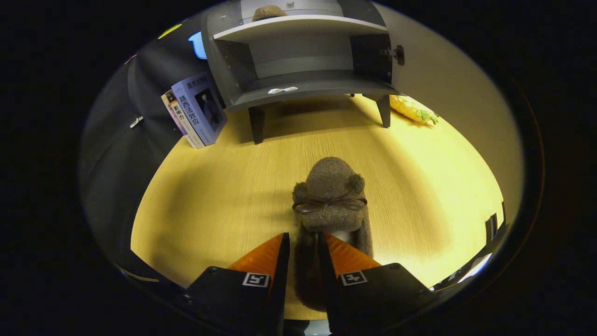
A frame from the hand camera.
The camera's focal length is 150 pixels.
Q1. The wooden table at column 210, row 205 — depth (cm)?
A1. 25.4

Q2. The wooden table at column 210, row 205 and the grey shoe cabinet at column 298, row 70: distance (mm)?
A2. 579

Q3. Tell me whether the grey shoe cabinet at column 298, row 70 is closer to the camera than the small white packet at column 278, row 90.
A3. no

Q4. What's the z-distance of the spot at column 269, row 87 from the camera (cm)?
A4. 30.3

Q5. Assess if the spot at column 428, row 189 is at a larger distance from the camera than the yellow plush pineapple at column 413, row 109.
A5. no

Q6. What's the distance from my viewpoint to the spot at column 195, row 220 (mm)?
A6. 231

